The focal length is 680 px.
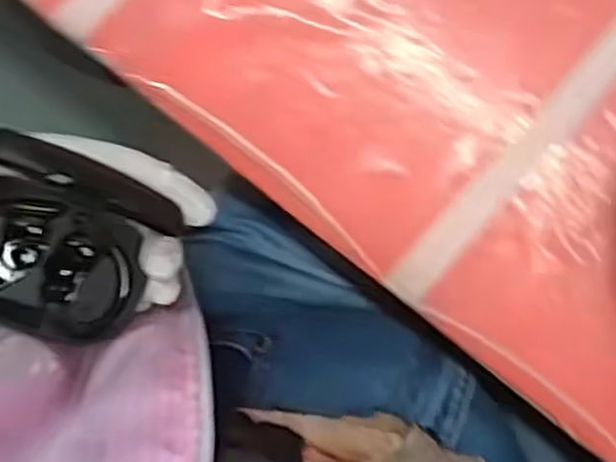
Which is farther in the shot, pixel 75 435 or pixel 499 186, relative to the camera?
pixel 499 186

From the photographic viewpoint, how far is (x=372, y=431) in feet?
1.08

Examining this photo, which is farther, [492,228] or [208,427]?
[492,228]

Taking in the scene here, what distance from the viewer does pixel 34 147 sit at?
0.957 feet

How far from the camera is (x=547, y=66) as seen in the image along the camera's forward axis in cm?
31.5

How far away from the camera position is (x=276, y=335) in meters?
0.41

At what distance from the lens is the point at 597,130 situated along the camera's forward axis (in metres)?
0.32

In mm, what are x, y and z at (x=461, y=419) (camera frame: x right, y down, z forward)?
(87, 103, 388)

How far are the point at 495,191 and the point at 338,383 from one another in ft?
0.46

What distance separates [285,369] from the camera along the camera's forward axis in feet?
1.30

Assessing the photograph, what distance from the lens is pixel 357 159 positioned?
0.33 m

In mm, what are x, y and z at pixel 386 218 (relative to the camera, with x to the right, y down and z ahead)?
(39, -7, 333)

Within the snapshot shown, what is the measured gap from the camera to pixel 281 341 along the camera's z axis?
1.345ft

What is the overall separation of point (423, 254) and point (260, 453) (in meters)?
0.12

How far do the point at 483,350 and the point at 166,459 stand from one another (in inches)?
6.23

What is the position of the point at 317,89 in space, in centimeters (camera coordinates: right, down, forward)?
(0.5, -6.9, 32.8)

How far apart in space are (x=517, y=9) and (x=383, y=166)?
103mm

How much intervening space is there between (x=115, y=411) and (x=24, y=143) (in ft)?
0.36

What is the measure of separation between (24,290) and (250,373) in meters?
0.12

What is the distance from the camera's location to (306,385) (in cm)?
39.0
